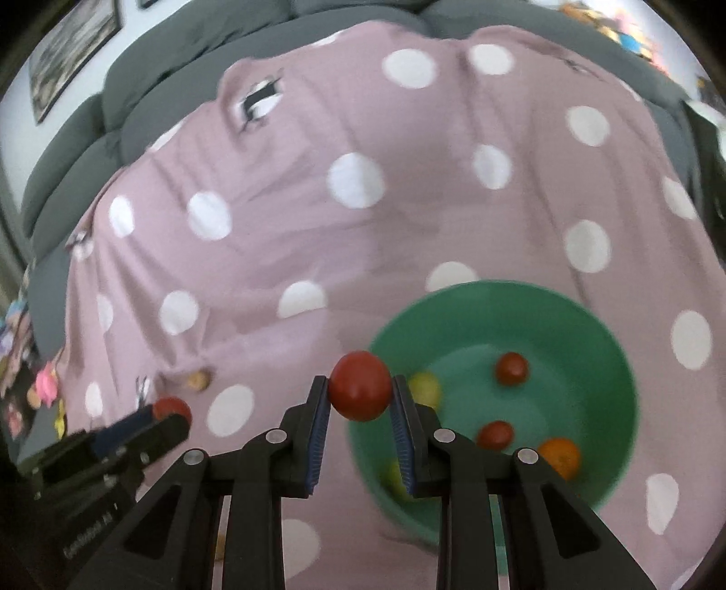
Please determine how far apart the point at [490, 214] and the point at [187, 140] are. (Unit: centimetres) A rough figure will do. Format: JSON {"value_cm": 44}
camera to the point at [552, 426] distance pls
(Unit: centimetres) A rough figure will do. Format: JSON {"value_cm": 18}
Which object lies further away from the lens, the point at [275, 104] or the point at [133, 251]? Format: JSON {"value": "point at [133, 251]"}
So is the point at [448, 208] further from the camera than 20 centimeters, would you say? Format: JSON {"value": true}
